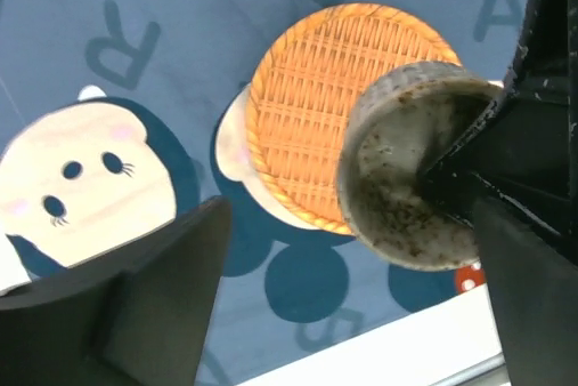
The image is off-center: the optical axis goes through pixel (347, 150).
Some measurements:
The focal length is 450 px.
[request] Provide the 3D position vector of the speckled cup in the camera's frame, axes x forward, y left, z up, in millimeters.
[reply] [141, -20, 11]
